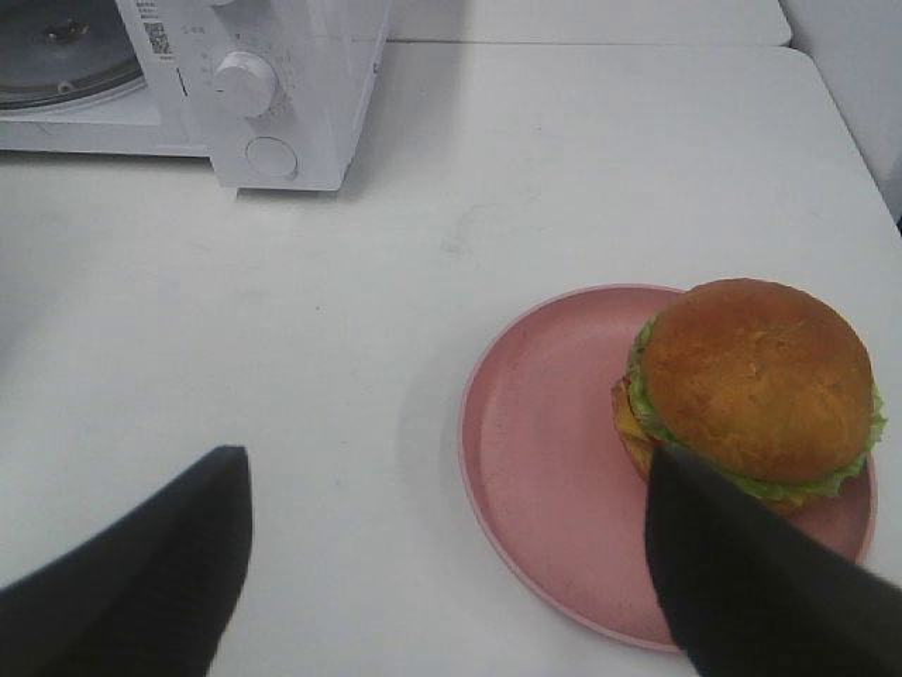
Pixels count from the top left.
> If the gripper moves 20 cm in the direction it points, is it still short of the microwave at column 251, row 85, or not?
Yes.
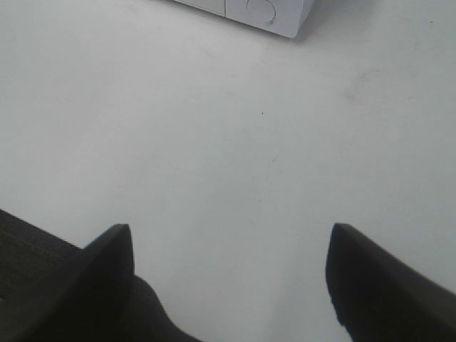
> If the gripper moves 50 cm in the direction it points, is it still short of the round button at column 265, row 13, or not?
No.
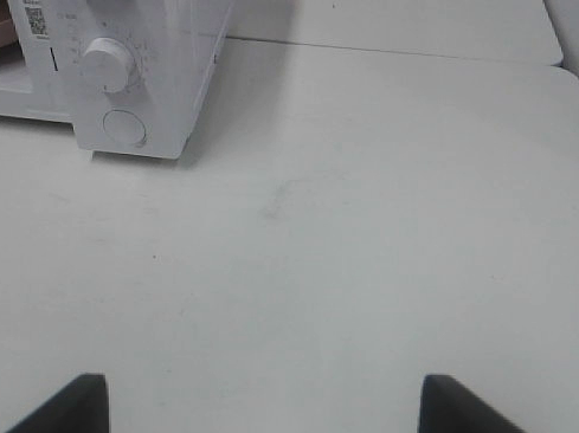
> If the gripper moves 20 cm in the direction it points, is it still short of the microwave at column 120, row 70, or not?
Yes.
